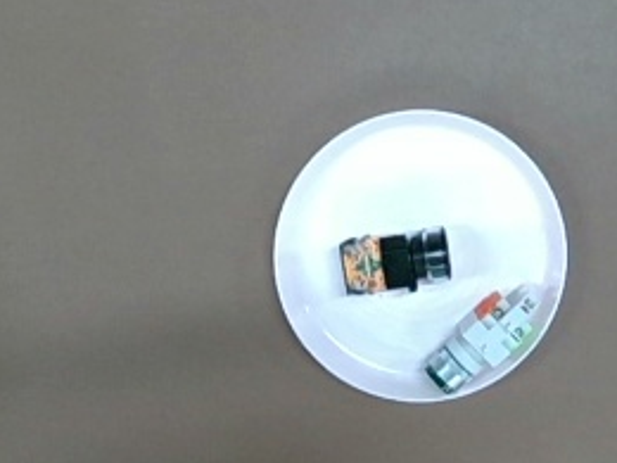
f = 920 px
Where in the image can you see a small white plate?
(404,169)
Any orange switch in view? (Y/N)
Y.
